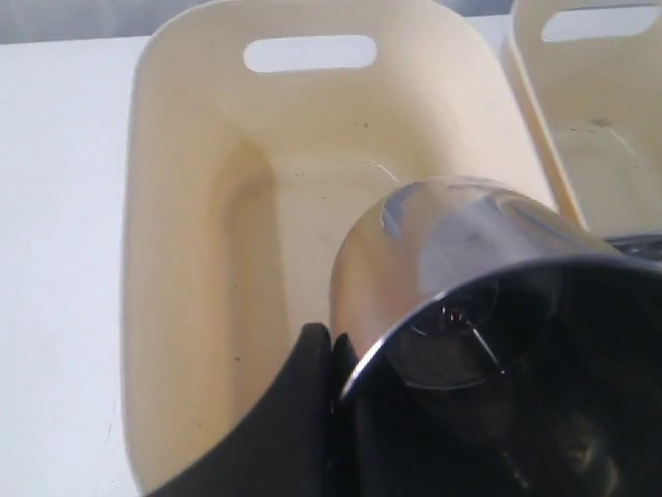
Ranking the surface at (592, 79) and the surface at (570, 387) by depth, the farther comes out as the surface at (592, 79).
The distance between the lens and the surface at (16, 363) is 12 inches.
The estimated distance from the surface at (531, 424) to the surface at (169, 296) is 6 inches.
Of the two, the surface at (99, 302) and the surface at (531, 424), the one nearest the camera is the surface at (531, 424).
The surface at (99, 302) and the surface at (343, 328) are 11 inches apart.
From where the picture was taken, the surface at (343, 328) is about 4 inches away.
